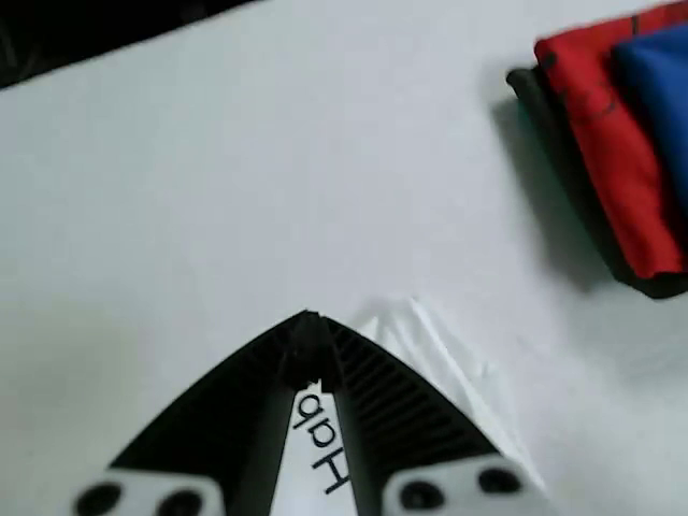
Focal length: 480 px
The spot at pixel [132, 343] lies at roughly 0.295 m from the camera.
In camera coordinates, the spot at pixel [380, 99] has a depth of 0.330 m.
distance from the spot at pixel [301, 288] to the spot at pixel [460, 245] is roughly 0.102 m
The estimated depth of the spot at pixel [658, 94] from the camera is 0.272 m.
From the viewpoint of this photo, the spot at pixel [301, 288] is 0.298 m away.
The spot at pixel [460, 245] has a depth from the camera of 0.300 m.
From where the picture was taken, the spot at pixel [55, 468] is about 0.277 m away.
